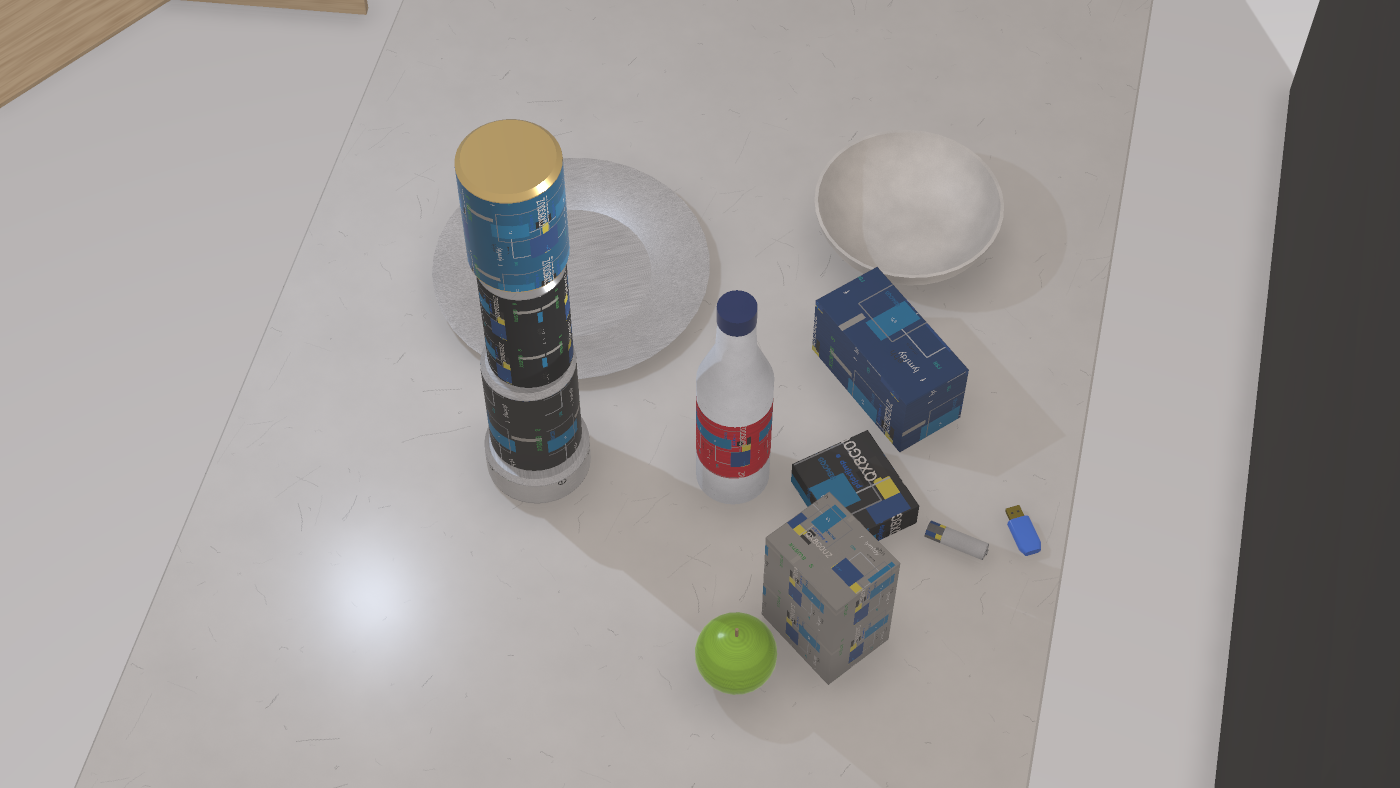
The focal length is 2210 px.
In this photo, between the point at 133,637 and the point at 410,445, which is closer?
the point at 410,445

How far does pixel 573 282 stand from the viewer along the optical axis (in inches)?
75.24

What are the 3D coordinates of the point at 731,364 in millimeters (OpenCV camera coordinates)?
(24, -22, 1651)

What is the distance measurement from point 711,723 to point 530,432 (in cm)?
26.4

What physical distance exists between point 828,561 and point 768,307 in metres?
0.34

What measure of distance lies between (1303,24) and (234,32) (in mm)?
1529

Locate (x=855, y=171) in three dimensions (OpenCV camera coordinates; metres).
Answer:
(0.137, -0.197, 1.953)

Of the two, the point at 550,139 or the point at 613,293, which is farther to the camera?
the point at 613,293

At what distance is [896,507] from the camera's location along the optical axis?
1757mm

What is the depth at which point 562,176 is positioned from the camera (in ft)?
4.97

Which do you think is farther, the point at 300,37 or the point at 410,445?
the point at 300,37

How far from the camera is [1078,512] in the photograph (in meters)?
2.71

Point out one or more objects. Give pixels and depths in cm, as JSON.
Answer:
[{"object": "battery", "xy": [956, 540], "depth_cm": 175.8}, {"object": "box", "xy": [858, 484], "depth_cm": 176.9}]

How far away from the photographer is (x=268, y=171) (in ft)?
9.88

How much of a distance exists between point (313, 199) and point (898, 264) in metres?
1.28

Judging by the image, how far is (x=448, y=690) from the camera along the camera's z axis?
1.70 metres

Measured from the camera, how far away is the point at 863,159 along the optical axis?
1.95 meters

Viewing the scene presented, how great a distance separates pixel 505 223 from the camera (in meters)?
1.51
